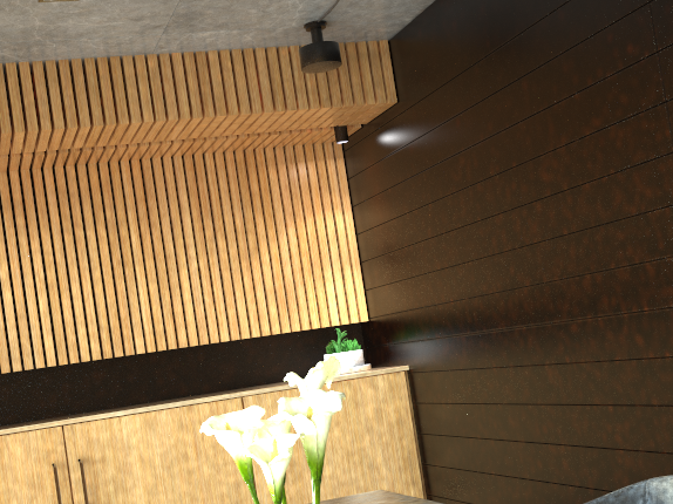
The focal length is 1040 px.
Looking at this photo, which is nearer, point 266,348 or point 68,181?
point 68,181

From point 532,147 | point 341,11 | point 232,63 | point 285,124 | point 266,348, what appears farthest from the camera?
point 266,348

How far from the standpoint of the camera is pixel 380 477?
731cm

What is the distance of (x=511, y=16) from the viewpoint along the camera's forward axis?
5696 millimetres

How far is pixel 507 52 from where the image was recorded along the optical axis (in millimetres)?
5776

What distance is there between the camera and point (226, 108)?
679cm

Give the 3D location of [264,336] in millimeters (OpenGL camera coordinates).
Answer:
(-558, -657, -8001)

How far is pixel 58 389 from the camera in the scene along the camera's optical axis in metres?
7.43

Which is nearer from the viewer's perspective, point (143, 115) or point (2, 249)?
point (143, 115)

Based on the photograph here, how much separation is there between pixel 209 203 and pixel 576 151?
3.32 metres

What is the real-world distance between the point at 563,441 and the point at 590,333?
2.31 ft

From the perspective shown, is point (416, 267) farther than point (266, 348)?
No

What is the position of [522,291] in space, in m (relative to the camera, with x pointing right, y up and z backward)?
(1.04, -0.22, -5.89)

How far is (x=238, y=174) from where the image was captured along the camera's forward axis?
791 cm

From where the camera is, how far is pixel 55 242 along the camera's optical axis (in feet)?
24.2

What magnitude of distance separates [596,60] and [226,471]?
364cm

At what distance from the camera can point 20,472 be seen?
256 inches

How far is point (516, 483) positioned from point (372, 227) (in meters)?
2.41

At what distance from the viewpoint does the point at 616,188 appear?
4.99m

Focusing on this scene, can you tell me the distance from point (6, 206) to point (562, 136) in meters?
3.99

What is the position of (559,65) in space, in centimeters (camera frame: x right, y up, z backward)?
(111, 93, -532)

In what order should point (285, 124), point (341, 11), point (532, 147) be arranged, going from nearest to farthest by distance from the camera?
1. point (532, 147)
2. point (341, 11)
3. point (285, 124)

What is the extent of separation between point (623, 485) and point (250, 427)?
12.6 ft
